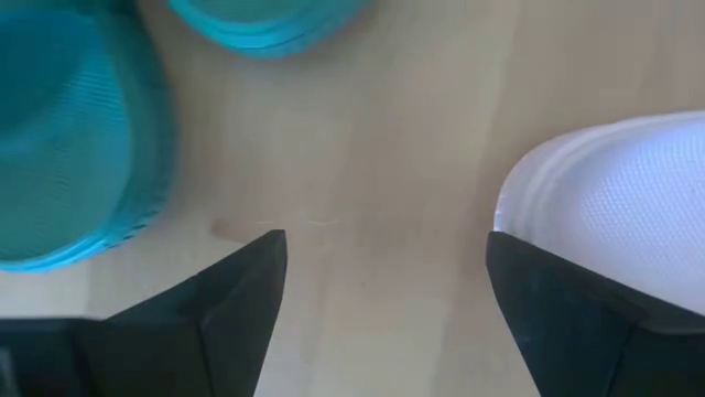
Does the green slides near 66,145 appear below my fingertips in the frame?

no

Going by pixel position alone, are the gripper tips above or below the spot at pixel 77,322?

above

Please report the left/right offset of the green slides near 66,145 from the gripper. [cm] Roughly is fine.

left by 10 cm

